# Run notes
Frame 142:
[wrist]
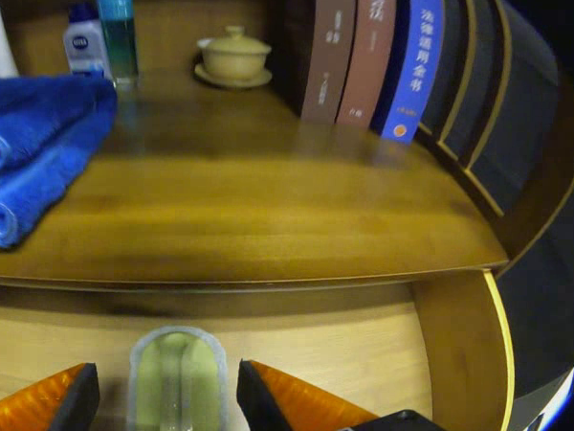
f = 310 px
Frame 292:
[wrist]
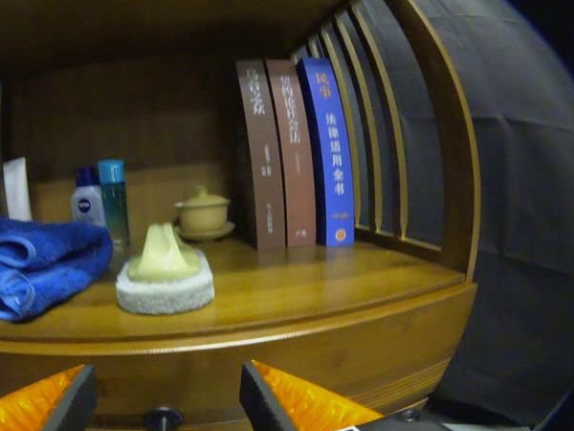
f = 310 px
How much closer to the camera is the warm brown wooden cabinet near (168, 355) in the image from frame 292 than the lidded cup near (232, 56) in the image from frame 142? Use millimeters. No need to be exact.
140 millimetres
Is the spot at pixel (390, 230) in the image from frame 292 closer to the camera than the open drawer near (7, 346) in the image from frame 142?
no
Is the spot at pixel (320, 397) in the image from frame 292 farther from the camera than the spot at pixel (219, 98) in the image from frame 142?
no
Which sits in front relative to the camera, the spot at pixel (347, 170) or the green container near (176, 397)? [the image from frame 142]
the green container near (176, 397)
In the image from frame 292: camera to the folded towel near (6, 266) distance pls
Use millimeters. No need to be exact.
168 millimetres
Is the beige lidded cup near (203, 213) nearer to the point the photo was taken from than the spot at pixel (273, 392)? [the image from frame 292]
no
